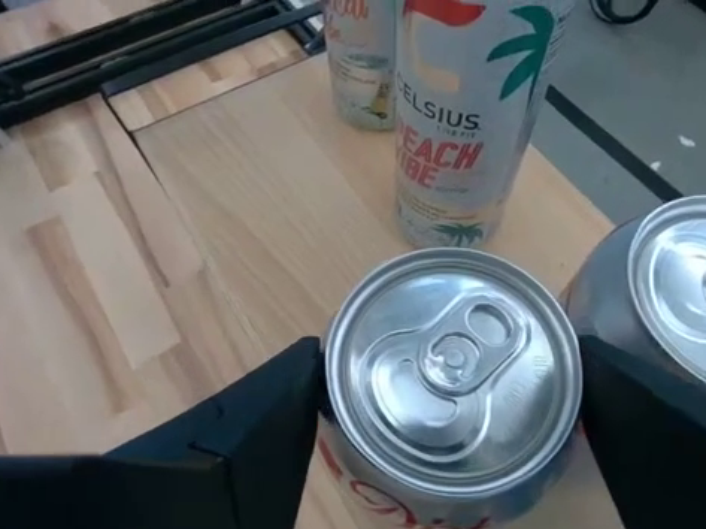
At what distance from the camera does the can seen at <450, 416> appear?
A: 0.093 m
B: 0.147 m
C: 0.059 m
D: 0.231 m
A
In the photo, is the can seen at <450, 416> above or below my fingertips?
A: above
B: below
B
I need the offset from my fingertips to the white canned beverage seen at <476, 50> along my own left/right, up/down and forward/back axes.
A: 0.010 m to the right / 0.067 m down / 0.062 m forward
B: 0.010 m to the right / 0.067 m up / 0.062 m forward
B
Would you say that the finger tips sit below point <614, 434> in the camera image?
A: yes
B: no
B
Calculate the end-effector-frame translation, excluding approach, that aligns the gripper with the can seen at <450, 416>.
0.003 m to the left / 0.003 m down
